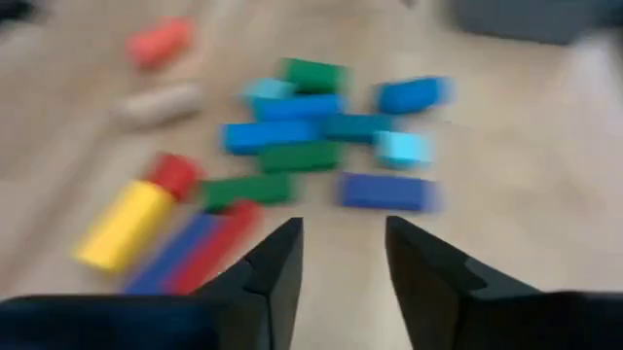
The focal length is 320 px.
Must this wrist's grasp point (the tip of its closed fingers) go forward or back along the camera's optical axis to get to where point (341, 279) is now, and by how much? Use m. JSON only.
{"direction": "forward", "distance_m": 0.113}

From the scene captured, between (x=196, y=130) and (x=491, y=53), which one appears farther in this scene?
(x=491, y=53)

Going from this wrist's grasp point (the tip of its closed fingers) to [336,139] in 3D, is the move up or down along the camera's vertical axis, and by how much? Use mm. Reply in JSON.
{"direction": "up", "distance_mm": 53}

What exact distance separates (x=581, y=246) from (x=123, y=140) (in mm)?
391

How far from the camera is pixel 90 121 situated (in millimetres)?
280

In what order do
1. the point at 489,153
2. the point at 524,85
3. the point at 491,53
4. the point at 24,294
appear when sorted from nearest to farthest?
1. the point at 24,294
2. the point at 489,153
3. the point at 524,85
4. the point at 491,53

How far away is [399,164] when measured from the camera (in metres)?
0.27

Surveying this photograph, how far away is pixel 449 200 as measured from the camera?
265mm

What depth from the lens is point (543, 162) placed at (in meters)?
0.30

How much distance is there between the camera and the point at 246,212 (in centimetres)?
23.1

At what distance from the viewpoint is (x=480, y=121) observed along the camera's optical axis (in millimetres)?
321

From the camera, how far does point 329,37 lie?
1.244 feet

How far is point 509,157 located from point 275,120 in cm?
22.2

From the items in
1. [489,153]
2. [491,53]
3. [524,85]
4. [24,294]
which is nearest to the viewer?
[24,294]

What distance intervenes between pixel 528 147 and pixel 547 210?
0.07 meters

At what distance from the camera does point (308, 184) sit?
0.26 metres

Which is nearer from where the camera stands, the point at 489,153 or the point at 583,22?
the point at 489,153

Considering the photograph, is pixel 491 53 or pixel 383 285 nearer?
pixel 383 285

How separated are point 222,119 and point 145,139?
0.07 meters

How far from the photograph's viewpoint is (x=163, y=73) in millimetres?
321

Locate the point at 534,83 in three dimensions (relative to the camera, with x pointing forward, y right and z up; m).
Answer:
(0.364, 0.257, 0.110)

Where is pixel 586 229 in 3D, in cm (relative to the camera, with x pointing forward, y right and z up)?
(26.0, 22.6, -4.3)

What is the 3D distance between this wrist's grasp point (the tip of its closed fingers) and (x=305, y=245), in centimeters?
13.0

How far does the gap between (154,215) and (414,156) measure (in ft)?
0.68

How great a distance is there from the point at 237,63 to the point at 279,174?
0.522ft

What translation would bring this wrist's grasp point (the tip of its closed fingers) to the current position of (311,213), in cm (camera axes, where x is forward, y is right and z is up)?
(14.0, -1.3, -1.0)

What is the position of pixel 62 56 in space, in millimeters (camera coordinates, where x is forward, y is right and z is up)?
(322, -259, 125)
